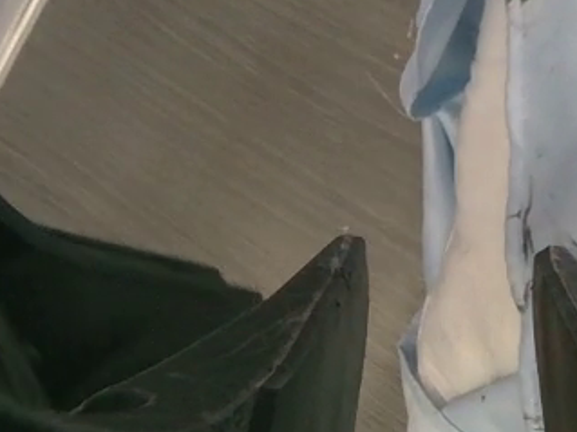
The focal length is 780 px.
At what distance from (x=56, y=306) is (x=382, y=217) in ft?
0.80

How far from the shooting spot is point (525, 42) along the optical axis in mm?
247

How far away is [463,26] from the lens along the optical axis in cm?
28.7

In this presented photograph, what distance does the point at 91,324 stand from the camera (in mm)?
232

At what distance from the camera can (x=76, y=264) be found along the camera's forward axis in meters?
0.22

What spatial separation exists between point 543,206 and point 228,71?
0.928 feet

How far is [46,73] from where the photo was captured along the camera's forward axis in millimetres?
558

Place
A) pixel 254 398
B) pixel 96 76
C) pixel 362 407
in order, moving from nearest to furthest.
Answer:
pixel 254 398 < pixel 362 407 < pixel 96 76

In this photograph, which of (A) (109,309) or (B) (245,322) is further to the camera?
(A) (109,309)

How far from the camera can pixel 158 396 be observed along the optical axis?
0.08 meters

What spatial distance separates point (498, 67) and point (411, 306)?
185 mm

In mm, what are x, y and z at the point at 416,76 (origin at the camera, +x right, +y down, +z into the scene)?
(52, -56, 308)

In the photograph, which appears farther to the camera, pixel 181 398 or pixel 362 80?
pixel 362 80

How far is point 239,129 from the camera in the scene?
0.48 m

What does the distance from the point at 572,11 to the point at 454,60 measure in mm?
67

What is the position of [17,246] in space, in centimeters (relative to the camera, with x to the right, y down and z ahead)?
(-6.4, 0.7, 21.1)

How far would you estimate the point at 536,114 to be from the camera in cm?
25.8

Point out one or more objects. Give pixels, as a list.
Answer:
- exposed pillow strip (472, 214)
